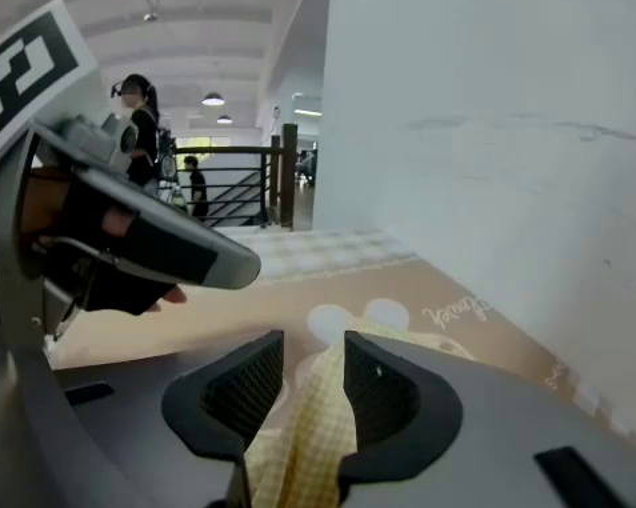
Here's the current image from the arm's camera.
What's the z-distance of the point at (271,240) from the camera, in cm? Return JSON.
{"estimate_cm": 43.5}
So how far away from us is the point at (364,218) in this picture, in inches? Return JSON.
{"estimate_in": 24.2}
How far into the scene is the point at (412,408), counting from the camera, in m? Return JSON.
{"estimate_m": 0.055}
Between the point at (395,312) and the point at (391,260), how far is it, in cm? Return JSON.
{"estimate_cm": 15.3}
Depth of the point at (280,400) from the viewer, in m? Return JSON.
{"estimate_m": 0.149}
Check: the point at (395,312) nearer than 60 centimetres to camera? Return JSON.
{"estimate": true}
